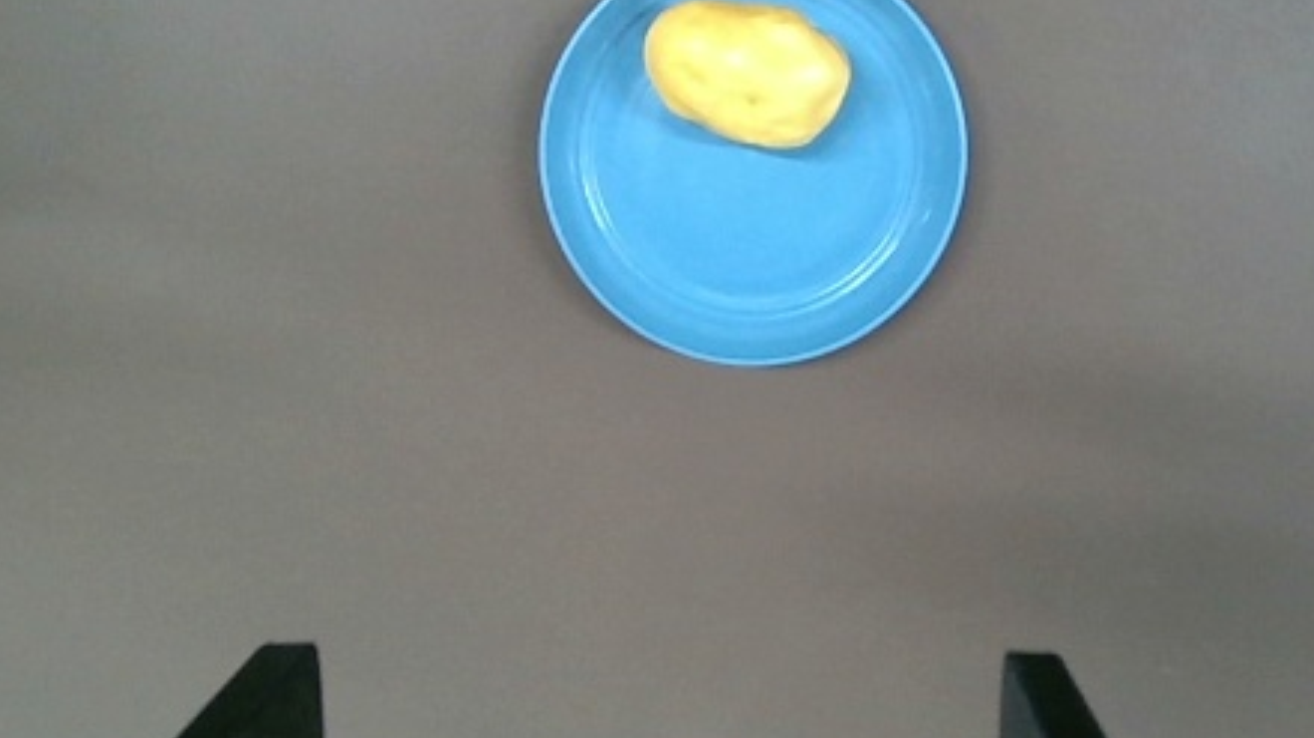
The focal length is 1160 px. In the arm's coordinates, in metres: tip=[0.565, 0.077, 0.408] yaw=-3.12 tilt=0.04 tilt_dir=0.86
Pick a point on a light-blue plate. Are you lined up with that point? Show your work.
Light-blue plate: pixel (736, 252)
Spot straight below the gripper: (742, 257)
Offset right in the picture ≈ -0.003 m
Offset up in the picture ≈ 0.002 m
Picture right, in the arm's axes = (cos(yaw), sin(yaw)) = (cos(-3.12), sin(-3.12)) = (-1.000, -0.022)
Picture up, in the arm's axes = (-sin(yaw), cos(yaw)) = (0.022, -1.000)
Move = offset right × picture right + offset up × picture up = -0.003 × (-1.000, -0.022) + 0.002 × (0.022, -1.000) = (0.003, -0.002) m
New position = tip + move = (0.565, 0.077) + (0.003, -0.002) = (0.568, 0.075) m
Distance to move = √(0.003² + (-0.002)²) = 0.004 m
Lined up (within 0.02 m)? 0.004 < 0.02, so yes
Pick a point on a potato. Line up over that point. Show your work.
Potato: pixel (745, 70)
Spot straight below the gripper: (742, 257)
Offset right in the picture ≈ 0.003 m
Offset up in the picture ≈ 0.088 m
Picture right, in the arm's axes = (cos(yaw), sin(yaw)) = (cos(-3.12), sin(-3.12)) = (-1.000, -0.022)
Picture up, in the arm's axes = (-sin(yaw), cos(yaw)) = (0.022, -1.000)
Move = offset right × picture right + offset up × picture up = 0.003 × (-1.000, -0.022) + 0.088 × (0.022, -1.000) = (-0.001, -0.088) m
New position = tip + move = (0.565, 0.077) + (-0.001, -0.088) = (0.564, -0.011) m
Distance to move = √((-0.001)² + (-0.088)²) = 0.088 m
Lined up before moving (within 0.02 m)? 0.088 ≥ 0.02, so no
